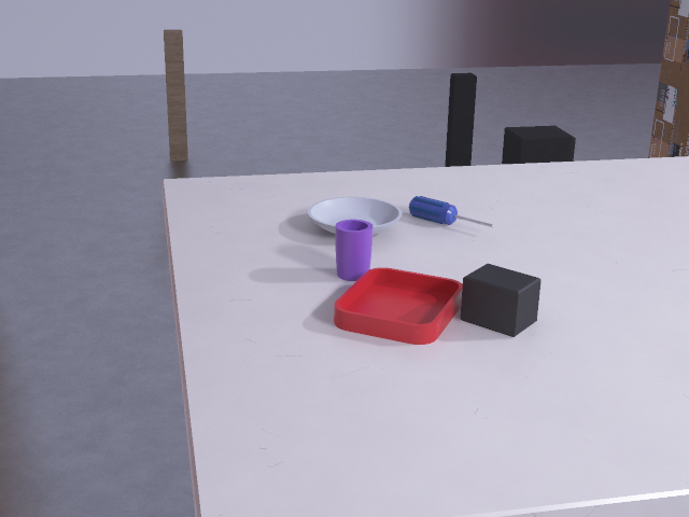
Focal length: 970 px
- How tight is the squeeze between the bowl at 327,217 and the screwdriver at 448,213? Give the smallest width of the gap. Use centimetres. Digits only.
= 1.9
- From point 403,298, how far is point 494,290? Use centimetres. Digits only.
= 8.6
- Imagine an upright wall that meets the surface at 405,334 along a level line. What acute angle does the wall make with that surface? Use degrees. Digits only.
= 0
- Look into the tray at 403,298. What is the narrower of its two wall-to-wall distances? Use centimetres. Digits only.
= 7.5
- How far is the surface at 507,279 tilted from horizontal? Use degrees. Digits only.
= 0
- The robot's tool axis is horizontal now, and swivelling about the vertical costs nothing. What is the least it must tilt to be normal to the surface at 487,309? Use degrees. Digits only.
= 0
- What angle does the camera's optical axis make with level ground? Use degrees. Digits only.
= 22
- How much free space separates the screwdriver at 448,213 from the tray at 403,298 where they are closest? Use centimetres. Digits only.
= 14.7
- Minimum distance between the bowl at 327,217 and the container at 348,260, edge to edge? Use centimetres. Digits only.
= 5.2
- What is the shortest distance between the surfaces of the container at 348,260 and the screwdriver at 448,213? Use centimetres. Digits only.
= 13.4
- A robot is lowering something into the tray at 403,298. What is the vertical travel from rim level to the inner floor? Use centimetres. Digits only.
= 1.2
